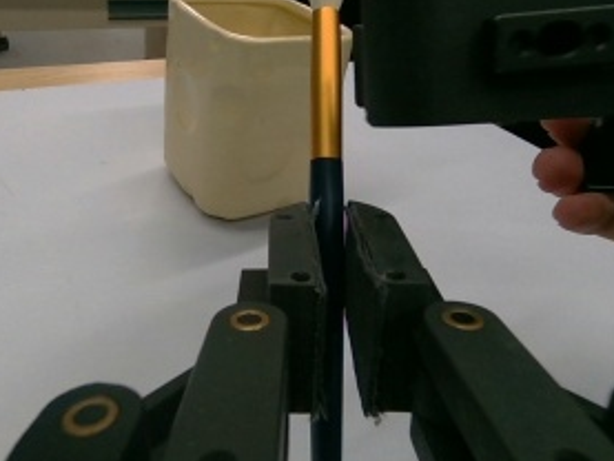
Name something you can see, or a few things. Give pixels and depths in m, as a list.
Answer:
- slim make-up brush [326,94]: 0.094 m

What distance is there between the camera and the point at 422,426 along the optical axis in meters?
0.078

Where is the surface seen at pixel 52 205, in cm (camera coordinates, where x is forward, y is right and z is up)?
(26.2, -14.4, 1.4)

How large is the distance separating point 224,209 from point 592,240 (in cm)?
26.2

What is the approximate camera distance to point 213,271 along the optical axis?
9.73 inches

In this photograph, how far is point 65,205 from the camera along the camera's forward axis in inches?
10.41

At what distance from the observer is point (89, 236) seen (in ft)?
0.814

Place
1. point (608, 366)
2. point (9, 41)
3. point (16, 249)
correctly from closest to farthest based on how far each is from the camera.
point (16, 249), point (608, 366), point (9, 41)

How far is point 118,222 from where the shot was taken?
0.261 meters

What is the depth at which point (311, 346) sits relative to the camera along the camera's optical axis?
0.075 m

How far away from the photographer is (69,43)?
195.2 cm

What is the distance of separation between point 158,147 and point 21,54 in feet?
6.135

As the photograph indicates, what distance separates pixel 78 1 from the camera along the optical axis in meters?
1.266

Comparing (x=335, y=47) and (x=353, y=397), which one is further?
(x=353, y=397)

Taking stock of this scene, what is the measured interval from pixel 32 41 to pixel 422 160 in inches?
81.79

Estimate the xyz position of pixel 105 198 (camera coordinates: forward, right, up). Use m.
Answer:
(0.276, -0.119, 0.019)

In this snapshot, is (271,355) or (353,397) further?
(353,397)

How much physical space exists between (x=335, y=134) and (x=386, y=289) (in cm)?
3.4
